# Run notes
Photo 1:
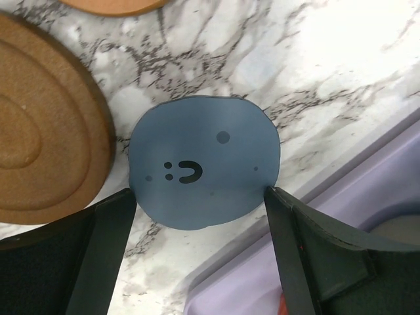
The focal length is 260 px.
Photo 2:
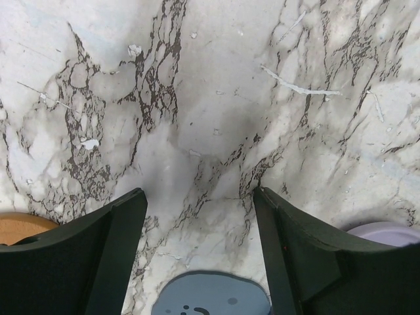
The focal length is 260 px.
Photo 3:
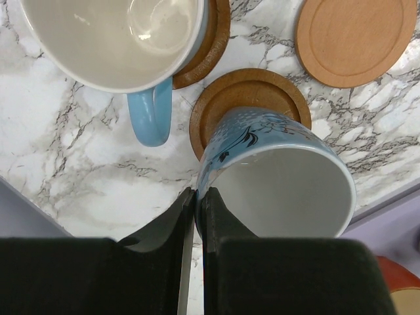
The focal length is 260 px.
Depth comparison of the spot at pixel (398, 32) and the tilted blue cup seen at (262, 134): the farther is the spot at pixel (398, 32).
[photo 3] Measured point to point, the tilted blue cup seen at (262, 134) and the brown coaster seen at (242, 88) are 0.107 m apart.
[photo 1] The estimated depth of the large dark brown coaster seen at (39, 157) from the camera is 0.130 m.
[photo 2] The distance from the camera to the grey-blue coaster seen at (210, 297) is 0.184 m.
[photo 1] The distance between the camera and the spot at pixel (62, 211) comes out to 0.143 m.
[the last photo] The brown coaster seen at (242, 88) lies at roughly 0.221 m from the camera.
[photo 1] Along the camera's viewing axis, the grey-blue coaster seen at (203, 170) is 0.141 m out.
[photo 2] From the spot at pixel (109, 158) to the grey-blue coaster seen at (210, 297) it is 0.121 m.
